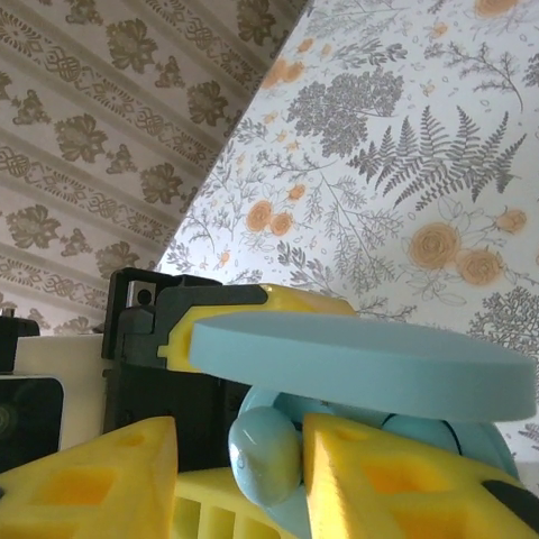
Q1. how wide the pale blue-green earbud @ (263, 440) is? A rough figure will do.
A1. 15 millimetres.

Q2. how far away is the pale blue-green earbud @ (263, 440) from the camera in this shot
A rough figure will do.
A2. 92 millimetres.

